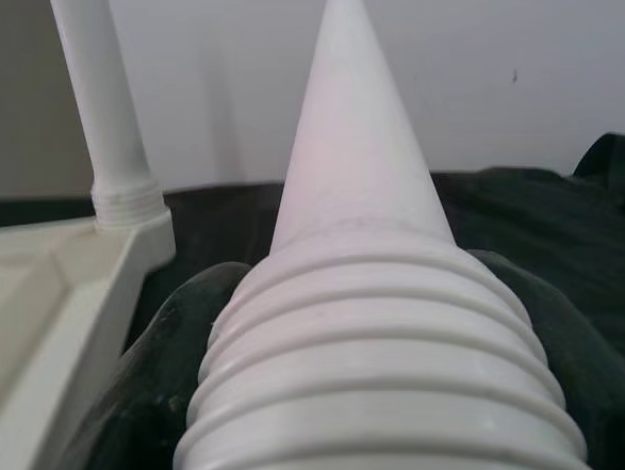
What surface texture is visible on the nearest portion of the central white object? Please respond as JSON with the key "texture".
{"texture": "raised rings"}
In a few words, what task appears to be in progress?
Gripping a white plastic part
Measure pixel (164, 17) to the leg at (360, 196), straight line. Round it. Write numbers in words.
Eighteen inches.
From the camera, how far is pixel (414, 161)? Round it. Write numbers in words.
Three inches.
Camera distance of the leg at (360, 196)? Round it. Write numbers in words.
Three inches.
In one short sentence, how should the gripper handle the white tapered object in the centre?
It should hold the wider end firmly from both sides while keeping the piece steady.
